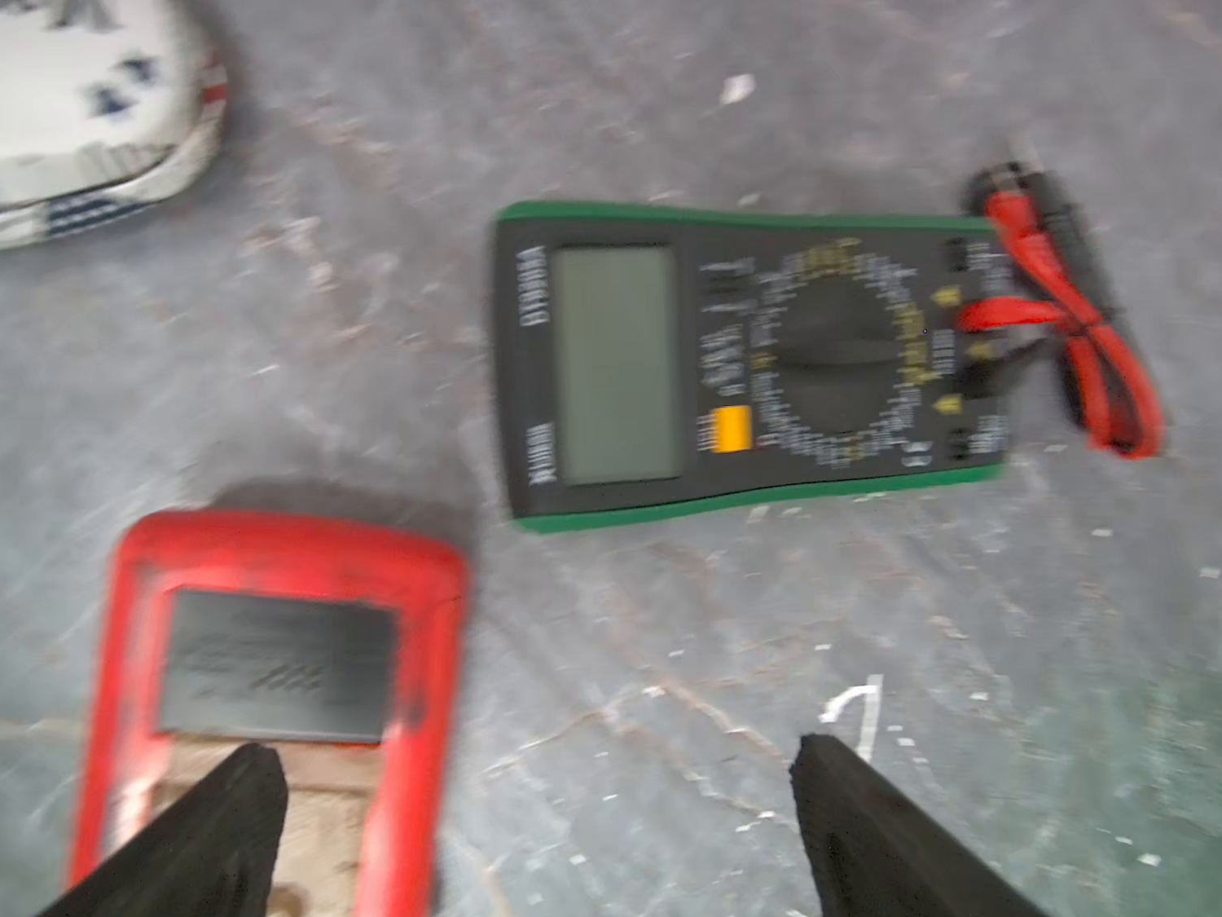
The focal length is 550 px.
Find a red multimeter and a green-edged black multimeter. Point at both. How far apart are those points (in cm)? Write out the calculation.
Red multimeter: at (282, 626), depth ≈ 13.5 cm
Green-edged black multimeter: at (732, 358), depth ≈ 16.0 cm
Offset across the image ≈ 13.7 cm
Depth offset = 16.0 − 13.5 = 2.5 cm
Straight-line distance = √(offset across the image² + depth offset²) = √(13.7² + 2.5²) = 13.9 cm
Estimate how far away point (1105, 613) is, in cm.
21.9
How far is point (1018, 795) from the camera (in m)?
0.215
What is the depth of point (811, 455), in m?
0.166
